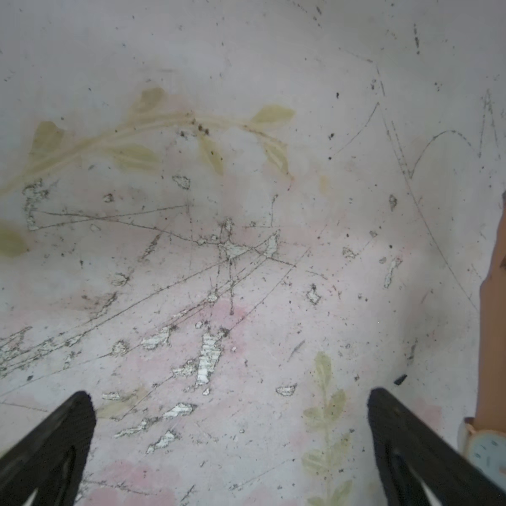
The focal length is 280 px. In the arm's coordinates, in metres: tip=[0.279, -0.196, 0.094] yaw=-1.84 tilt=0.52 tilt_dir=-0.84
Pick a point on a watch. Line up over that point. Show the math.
Watch: at (499, 456)
Where the gripper would land: (190, 330)
Error right in the image ≈ 0.150 m
Error up in the image ≈ -0.055 m
Image right, in the arm's axes = (cos(yaw), sin(yaw)) = (cos(-1.84), sin(-1.84)) = (-0.266, -0.964)
Image up, in the arm's axes = (-sin(yaw), cos(yaw)) = (0.964, -0.266)
Move = error right × image right + error up × image up = 0.150 × (-0.266, -0.964) + (-0.055) × (0.964, -0.266) = (-0.093, -0.130) m
Goal = tip + move = (0.279, -0.196) + (-0.093, -0.130) = (0.186, -0.326) m
Distance to move = √((-0.093)² + (-0.130)²) = 0.160 m
Lined up already (within 0.02 m)? 0.160 ≥ 0.02, so no
